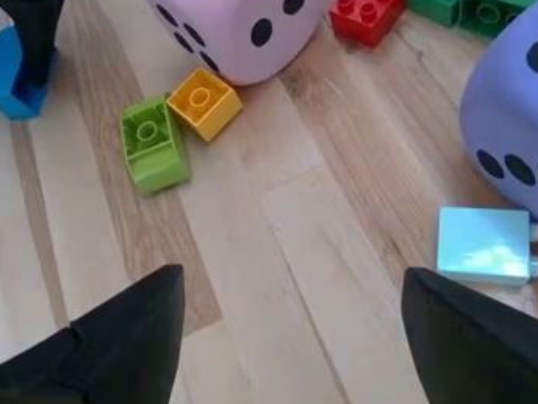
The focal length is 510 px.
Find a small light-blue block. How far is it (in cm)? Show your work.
Pixel: (485, 235)
Edge pixels: (487, 282), (491, 210)
Span in pixels = sqrt((491 - 487)^2 + (282 - 210)^2) = 72 px
Actual span: about 3.3 cm
Distance from the camera = focal length * actual span / span in pixels = 510 * 3.3 / 72 = 23.4 cm
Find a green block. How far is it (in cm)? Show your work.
Pixel: (150, 133)
Edge pixels: (139, 104), (166, 187)
Span in pixels = sqrt((166 - 139)^2 + (187 - 104)^2) = 87 px
Actual span: about 5.6 cm
Distance from the camera = focal length * actual span / span in pixels = 510 * 5.6 / 87 = 32.8 cm
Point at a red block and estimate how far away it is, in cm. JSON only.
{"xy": [369, 7], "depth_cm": 29.9}
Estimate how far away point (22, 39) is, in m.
0.344
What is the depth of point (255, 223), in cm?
28.9
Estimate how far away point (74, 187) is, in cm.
34.0
